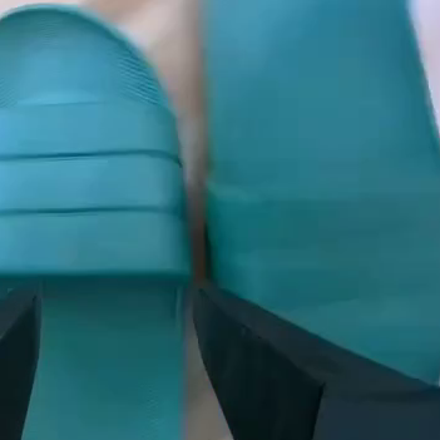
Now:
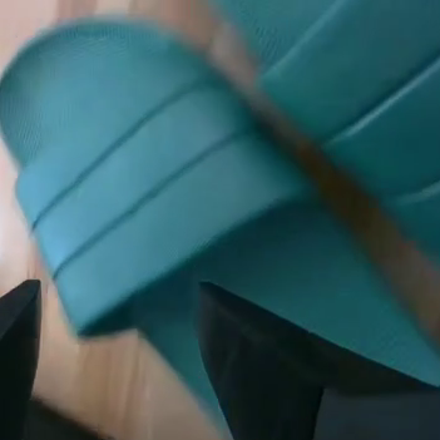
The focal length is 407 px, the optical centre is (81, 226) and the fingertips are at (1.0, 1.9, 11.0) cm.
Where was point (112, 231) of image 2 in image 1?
[40, 215]
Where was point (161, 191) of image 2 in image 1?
[97, 212]
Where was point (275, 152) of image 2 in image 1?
[181, 235]
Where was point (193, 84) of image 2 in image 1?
[164, 153]
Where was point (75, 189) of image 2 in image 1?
[29, 162]
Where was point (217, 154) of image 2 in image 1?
[151, 214]
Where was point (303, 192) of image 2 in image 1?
[189, 273]
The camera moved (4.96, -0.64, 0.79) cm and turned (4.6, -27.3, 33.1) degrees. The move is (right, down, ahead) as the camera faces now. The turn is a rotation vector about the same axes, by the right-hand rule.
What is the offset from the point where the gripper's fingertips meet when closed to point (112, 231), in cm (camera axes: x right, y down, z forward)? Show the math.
Same point in image 1: (40, 215)
Lens distortion: small
With the camera's turn undone = (40, 215) rotated by (-4.6, 27.3, -33.1) degrees = (241, 215)
Shift in x = 241 - 112 = 129 px
Pixels from centre = 241 - 81 = 160 px
Depth = (focal length × move right - pixels from centre × move ahead) / shift = (407 × 4.96 - 160 × 0.79) / 129 = (2018.72 - 126.4) / 129 = 1892.32 / 129 = 14.7 cm
Right of the camera = (x - centre x) × depth / focal length = (112 - 81) × 14.7 / 407 = 1.1 cm
Down from the camera = (y - centre y) × depth / focal length = (231 - 226) × 14.7 / 407 = 0.2 cm
From the fingertips = (right, down, depth) - fingertips = (1.1, 0.2, 14.7) - (1.0, 1.9, 11.0) = (0.1, -1.7, 3.7) cm
Would closing now pinch that exact spot? no
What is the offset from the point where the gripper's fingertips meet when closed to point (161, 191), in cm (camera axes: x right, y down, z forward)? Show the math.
Same point in image 1: (97, 212)
Lens distortion: small
With the camera's turn undone = (97, 212) rotated by (-4.6, 27.3, -33.1) degrees = (297, 176)
Shift in x = 297 - 161 = 136 px
Pixels from centre = 297 - 81 = 216 px
Depth = (focal length × move right - pixels from centre × move ahead) / shift = (407 × 4.96 - 216 × 0.79) / 136 = (2018.72 - 170.64) / 136 = 1848.08 / 136 = 13.6 cm
Right of the camera = (x - centre x) × depth / focal length = (161 - 81) × 13.6 / 407 = 2.7 cm
Down from the camera = (y - centre y) × depth / focal length = (191 - 226) × 13.6 / 407 = -1.2 cm
From the fingertips = (right, down, depth) - fingertips = (2.7, -1.2, 13.6) - (1.0, 1.9, 11.0) = (1.7, -3.1, 2.6) cm
Would closing now pinch that exact spot? no
